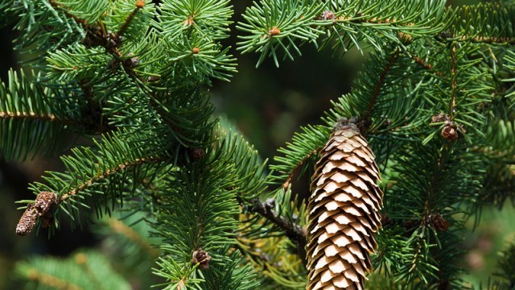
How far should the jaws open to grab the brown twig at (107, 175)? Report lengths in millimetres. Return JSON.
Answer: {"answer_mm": 3}
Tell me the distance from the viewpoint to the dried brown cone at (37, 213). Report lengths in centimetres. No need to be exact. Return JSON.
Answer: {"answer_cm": 51}
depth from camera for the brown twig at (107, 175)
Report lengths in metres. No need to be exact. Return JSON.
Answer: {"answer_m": 0.54}
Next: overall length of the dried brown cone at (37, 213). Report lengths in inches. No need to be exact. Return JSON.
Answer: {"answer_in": 1}
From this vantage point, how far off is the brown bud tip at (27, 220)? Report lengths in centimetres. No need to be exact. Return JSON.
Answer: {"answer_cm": 50}
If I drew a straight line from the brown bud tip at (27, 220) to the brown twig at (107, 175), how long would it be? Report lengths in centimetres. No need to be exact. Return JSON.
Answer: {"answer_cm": 6}
